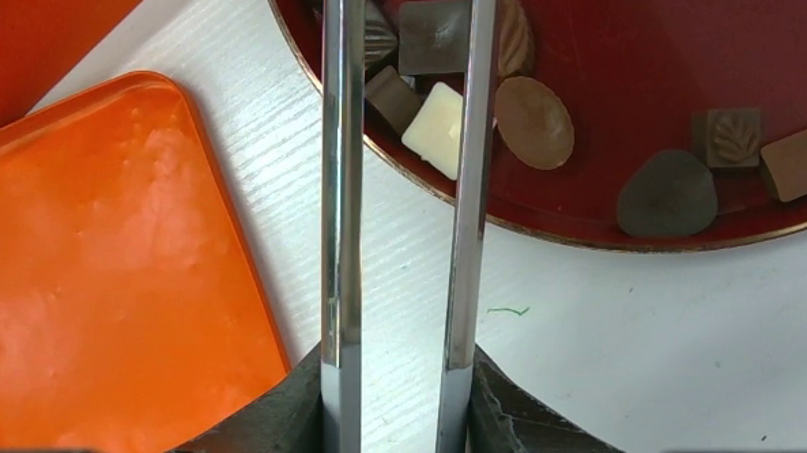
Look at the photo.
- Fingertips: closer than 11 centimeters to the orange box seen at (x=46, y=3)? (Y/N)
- N.
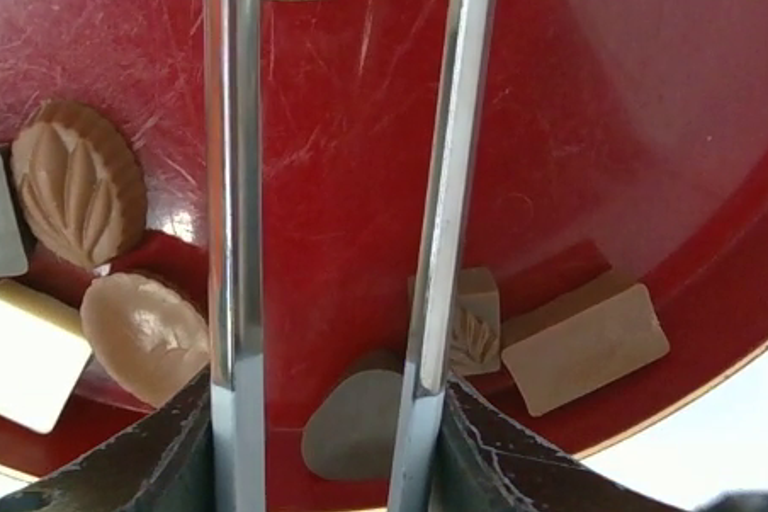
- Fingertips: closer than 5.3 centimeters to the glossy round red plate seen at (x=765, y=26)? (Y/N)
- N.
